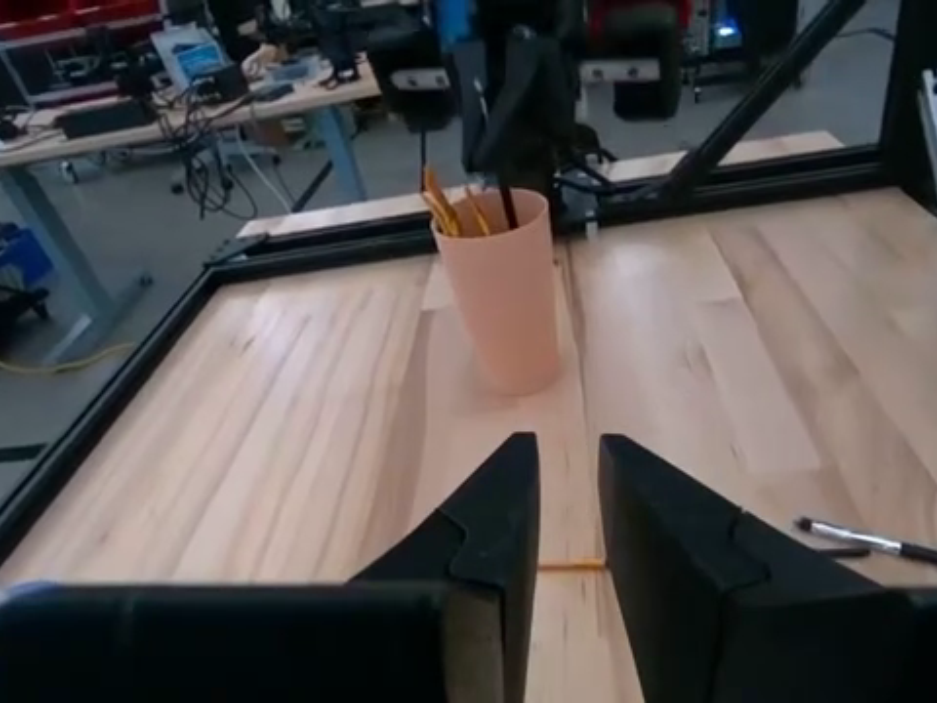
how far to strafe and how far to raise or lower to aim at the silver ferrule
Report lengths in millimetres. Answer in JSON. Positive means right and down.
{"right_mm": 154, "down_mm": 140}
What's the forward offset of the silver ferrule from the fingertips along the tool axis? Report lengths in millimetres. Answer in JSON.
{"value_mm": 180}
